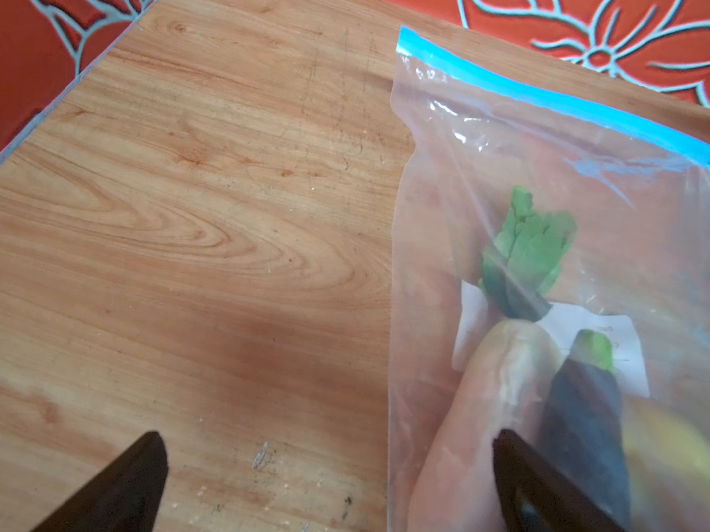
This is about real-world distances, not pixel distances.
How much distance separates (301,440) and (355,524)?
4.4cm

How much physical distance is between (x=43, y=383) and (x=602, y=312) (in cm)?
35.2

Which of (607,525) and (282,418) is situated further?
(282,418)

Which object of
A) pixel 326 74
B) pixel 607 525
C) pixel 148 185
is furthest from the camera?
pixel 326 74

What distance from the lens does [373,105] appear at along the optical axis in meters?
0.30

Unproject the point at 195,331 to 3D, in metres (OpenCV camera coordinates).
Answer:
(-0.093, 0.036, 0.187)

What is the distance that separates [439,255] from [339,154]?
109 millimetres

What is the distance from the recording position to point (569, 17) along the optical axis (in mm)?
393

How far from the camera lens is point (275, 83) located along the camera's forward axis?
0.942 ft

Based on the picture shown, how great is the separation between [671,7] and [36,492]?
635 millimetres

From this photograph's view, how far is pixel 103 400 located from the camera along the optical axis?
0.535 feet

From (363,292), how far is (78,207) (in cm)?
19.4

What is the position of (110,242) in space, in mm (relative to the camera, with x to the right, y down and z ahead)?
(-154, -14, 197)

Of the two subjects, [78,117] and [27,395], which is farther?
[78,117]

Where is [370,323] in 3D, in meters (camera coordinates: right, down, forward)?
(0.009, 0.034, 0.214)

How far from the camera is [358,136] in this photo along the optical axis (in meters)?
0.28

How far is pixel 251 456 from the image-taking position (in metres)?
0.17

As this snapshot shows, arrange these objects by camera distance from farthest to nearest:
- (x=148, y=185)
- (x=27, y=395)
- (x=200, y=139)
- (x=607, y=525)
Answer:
(x=200, y=139)
(x=148, y=185)
(x=27, y=395)
(x=607, y=525)

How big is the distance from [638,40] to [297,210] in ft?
1.46

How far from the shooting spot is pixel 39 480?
145 millimetres

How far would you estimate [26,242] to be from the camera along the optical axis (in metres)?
0.18

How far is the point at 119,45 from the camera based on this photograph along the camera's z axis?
0.873 ft

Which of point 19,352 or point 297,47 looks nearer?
point 19,352
